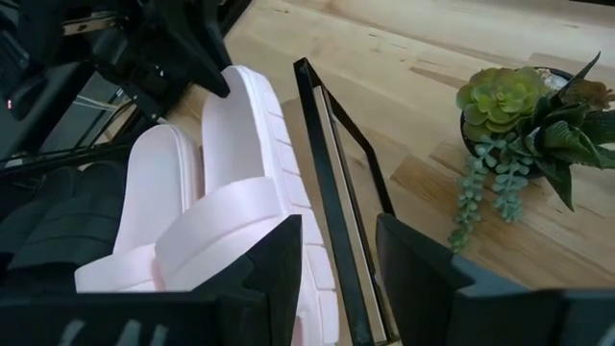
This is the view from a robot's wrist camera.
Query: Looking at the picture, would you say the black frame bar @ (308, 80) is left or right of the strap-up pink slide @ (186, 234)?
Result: Right
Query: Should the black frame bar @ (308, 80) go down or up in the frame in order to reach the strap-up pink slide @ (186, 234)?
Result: Down
